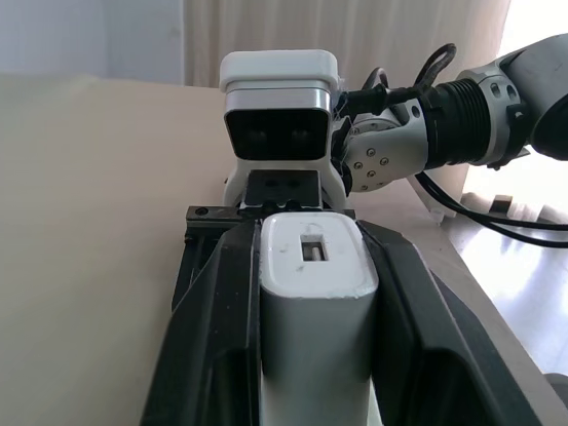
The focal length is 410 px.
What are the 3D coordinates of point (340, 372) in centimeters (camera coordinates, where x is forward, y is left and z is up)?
(7.5, -1.0, -2.9)

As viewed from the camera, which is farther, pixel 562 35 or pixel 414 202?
pixel 414 202

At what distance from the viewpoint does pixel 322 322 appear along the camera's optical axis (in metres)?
0.071

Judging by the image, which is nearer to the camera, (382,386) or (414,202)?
(382,386)

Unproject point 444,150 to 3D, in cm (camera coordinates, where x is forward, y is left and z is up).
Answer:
(27.0, -10.6, 4.2)

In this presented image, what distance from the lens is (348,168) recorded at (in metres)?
0.269

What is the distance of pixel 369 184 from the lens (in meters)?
0.287

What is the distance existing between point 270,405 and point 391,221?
0.254m

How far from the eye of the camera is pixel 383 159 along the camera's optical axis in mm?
274

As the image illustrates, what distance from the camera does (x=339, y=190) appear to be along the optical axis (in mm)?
206

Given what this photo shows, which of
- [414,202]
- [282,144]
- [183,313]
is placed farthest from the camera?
[414,202]

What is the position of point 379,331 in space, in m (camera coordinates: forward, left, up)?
(0.073, -0.017, -0.021)

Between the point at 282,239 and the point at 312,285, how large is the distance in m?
0.016

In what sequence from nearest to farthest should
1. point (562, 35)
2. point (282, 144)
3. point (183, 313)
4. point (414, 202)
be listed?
point (183, 313) → point (282, 144) → point (562, 35) → point (414, 202)

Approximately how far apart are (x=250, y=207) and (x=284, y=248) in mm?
102

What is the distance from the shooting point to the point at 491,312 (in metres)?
0.226

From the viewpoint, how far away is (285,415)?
0.080 m

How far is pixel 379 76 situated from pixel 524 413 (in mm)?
209

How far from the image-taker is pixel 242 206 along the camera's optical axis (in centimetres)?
18.4

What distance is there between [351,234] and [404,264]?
15 mm

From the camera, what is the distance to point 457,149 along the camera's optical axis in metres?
0.270

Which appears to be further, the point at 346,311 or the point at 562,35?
the point at 562,35
